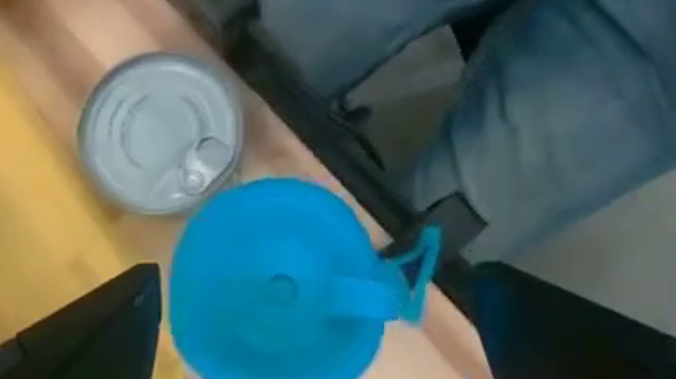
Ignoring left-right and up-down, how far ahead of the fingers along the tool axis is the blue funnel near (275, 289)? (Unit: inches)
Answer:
Something like 0.5 inches.
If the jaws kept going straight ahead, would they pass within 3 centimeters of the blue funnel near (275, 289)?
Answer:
yep
